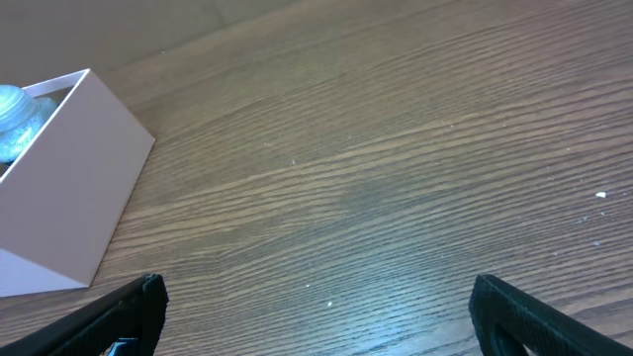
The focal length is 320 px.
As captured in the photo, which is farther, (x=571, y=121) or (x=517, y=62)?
(x=517, y=62)

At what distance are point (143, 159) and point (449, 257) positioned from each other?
1.094 ft

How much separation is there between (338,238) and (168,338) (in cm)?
14.2

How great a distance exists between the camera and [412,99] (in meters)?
0.315

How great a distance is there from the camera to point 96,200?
29.7 centimetres

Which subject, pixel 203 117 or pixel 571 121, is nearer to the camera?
pixel 571 121

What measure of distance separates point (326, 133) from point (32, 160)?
0.802 feet

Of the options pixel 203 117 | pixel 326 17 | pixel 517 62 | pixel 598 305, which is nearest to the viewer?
pixel 598 305

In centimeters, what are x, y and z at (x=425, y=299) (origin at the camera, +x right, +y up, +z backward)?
(7.0, -7.6, -19.9)

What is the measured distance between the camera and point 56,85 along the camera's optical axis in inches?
12.99

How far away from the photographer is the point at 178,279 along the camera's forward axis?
0.259 m

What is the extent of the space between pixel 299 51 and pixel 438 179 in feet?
0.907

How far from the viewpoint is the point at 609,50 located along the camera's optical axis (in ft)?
0.936

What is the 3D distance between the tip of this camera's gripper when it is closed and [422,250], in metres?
0.146

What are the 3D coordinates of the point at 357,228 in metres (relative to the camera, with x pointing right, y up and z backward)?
(0.033, -0.039, -0.243)

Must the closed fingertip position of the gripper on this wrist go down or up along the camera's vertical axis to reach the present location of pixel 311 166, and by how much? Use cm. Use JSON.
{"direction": "up", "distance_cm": 4.4}

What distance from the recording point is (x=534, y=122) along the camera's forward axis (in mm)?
260

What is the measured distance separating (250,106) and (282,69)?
0.240ft

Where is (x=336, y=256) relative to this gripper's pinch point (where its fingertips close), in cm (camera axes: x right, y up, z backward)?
(1.7, -2.3, -13.9)

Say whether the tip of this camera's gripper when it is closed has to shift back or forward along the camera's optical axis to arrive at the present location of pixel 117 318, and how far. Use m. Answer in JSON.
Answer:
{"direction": "back", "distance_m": 0.021}

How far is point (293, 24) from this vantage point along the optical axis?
1.618 ft

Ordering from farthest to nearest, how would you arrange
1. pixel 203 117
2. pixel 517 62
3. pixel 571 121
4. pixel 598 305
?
pixel 203 117, pixel 517 62, pixel 571 121, pixel 598 305

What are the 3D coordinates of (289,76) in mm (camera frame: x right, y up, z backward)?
(-31, 126, -403)

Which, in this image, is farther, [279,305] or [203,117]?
[203,117]

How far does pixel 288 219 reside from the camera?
267 mm

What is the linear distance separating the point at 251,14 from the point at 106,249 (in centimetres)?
43.7

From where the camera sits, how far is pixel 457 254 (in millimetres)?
211
